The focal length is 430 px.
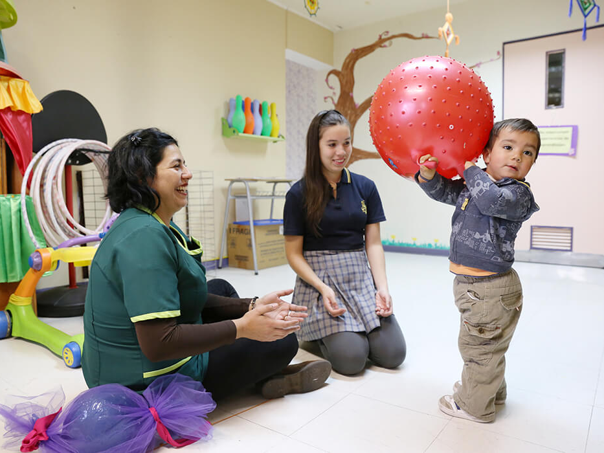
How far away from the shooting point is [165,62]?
3636 mm

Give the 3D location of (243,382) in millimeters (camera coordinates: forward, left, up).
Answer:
(1415, 192, -510)

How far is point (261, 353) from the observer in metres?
1.43

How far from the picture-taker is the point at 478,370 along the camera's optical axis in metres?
1.34

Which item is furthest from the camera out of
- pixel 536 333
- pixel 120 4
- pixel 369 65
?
pixel 369 65

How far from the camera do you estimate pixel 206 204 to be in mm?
4084

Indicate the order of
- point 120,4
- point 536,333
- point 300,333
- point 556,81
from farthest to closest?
point 556,81, point 120,4, point 536,333, point 300,333

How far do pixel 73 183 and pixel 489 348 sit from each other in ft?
9.33

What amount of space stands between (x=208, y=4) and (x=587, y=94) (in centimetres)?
362

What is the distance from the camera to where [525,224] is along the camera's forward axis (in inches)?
175

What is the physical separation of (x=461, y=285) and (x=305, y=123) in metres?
4.86

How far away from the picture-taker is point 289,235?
6.09 feet

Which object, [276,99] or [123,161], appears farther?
[276,99]

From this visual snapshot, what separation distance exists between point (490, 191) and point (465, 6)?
14.4ft

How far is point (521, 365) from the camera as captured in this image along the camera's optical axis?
1852 mm

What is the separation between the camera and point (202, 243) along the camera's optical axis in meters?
4.08

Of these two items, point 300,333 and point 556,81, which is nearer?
point 300,333

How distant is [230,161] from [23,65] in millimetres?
1934

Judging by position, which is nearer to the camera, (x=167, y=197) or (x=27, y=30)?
(x=167, y=197)

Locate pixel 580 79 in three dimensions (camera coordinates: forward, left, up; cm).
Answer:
(412, -262, 138)

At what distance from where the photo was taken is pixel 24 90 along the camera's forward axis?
2195 millimetres

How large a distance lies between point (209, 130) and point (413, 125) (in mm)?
3108

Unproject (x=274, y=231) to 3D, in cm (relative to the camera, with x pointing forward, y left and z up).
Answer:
(420, 27, -5)
